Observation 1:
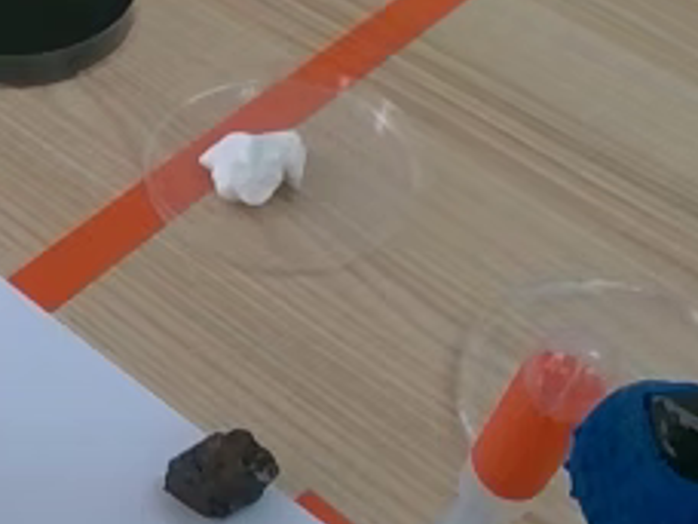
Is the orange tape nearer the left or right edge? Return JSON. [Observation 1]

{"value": "left"}

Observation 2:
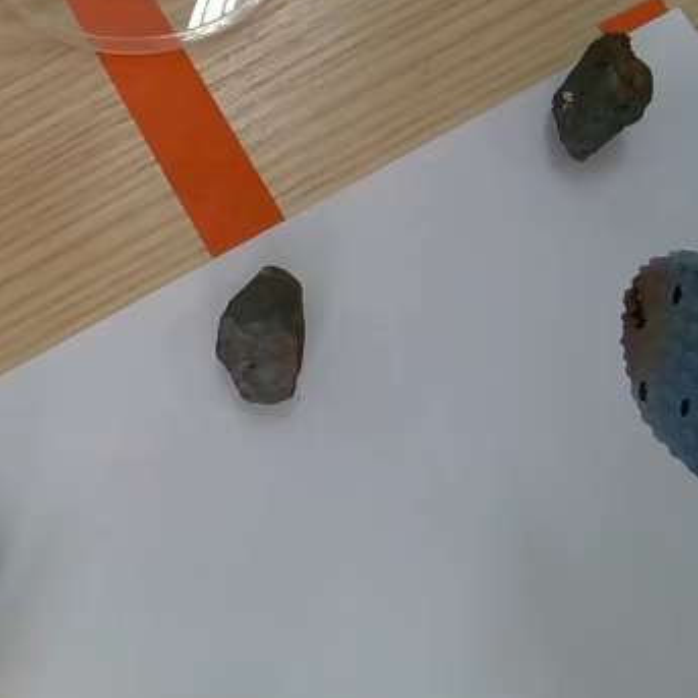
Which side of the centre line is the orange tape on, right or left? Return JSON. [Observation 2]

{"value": "left"}

